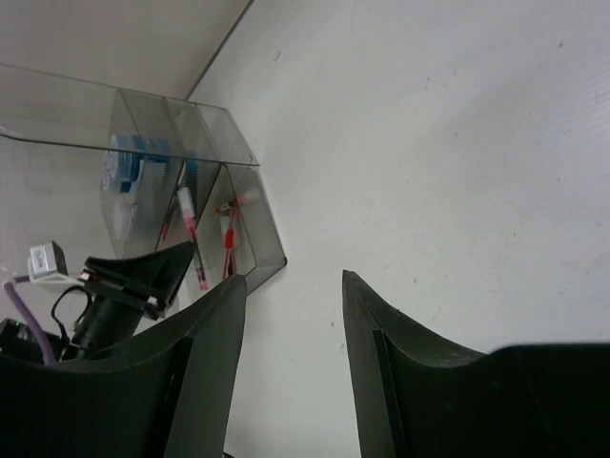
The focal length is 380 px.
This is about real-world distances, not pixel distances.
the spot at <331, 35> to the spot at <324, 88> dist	2.3 in.
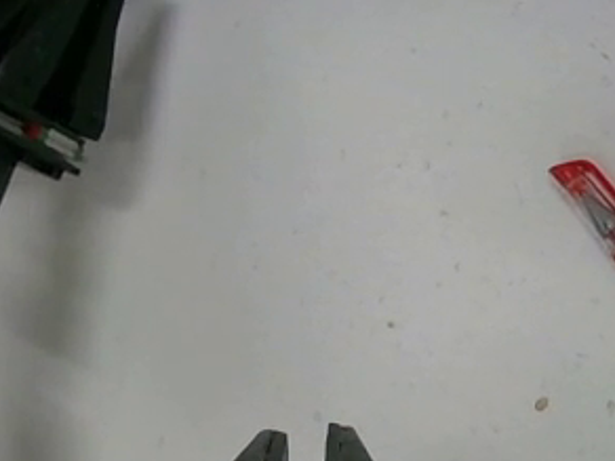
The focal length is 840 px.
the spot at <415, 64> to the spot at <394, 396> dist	5.0 in.
